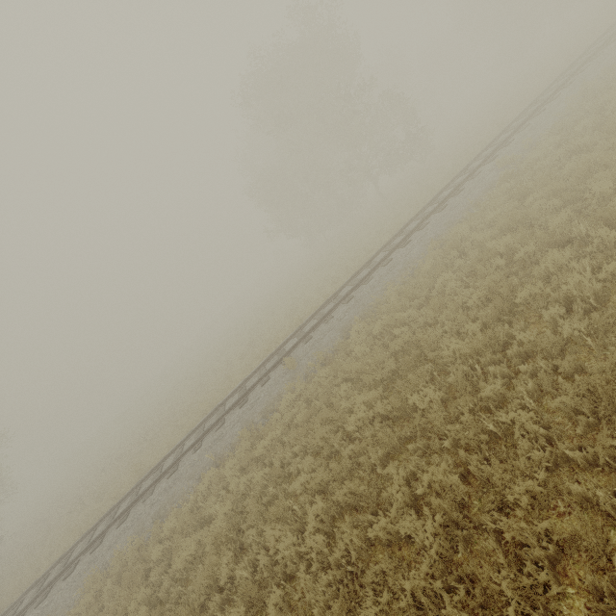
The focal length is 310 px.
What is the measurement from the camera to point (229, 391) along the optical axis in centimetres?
1608

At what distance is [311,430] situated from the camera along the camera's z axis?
834cm

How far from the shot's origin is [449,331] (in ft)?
24.8

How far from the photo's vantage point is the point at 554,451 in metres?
3.94

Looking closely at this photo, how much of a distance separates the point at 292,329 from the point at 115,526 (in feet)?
36.6

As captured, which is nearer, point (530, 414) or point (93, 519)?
point (530, 414)

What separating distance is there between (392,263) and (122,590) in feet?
44.0

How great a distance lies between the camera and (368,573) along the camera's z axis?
4.38 meters

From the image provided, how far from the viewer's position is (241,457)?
9773 mm

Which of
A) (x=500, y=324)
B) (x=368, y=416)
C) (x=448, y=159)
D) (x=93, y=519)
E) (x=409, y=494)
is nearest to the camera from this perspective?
(x=409, y=494)

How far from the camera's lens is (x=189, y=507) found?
956 cm

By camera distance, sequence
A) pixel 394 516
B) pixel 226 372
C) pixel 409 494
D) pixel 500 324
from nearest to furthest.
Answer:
pixel 394 516
pixel 409 494
pixel 500 324
pixel 226 372

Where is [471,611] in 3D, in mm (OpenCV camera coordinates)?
(1879, 3497, 3547)

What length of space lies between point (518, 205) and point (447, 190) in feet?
22.3

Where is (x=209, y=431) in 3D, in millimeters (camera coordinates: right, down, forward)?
(-4001, 5016, 12492)

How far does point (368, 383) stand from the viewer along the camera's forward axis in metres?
7.70

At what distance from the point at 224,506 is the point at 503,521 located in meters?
7.13

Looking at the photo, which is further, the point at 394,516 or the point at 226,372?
the point at 226,372

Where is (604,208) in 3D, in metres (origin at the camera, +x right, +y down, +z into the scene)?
(6.53, -2.19, 6.77)

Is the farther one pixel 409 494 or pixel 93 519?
pixel 93 519

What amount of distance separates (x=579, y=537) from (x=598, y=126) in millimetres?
13312
